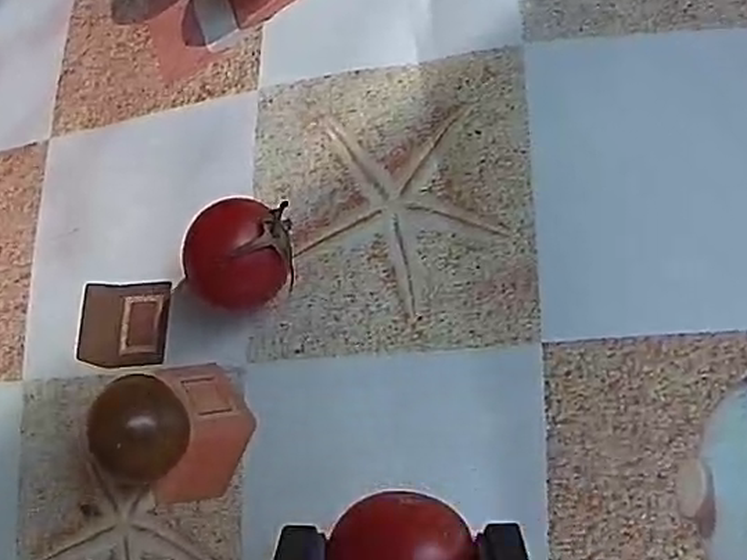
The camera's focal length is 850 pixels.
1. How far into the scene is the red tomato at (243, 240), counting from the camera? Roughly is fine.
0.17 metres
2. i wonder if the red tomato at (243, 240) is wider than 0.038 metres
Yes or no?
no
